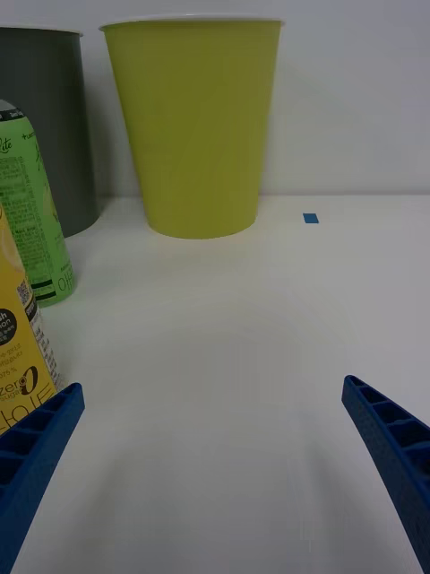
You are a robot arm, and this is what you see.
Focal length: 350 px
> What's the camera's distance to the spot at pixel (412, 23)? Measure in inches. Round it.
18in, roughly.
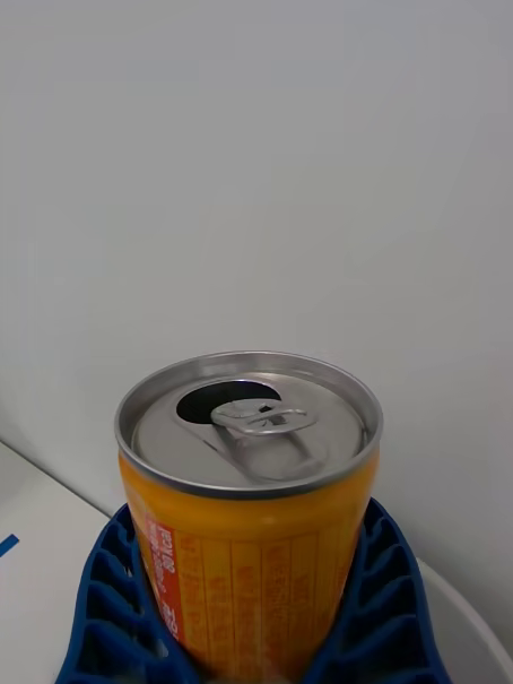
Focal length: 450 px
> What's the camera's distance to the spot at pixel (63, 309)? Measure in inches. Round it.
14in, roughly.
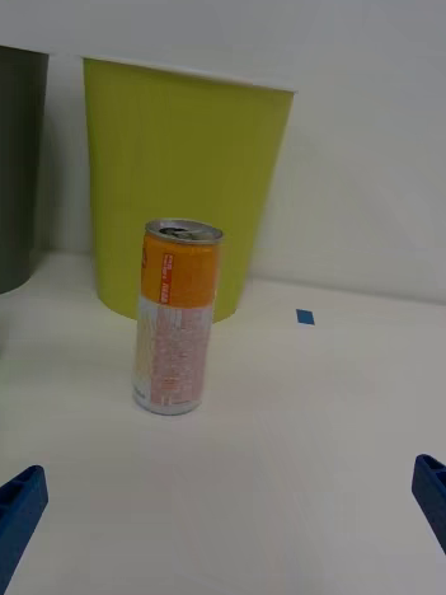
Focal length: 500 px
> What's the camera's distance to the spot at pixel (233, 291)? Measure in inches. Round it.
21in, roughly.
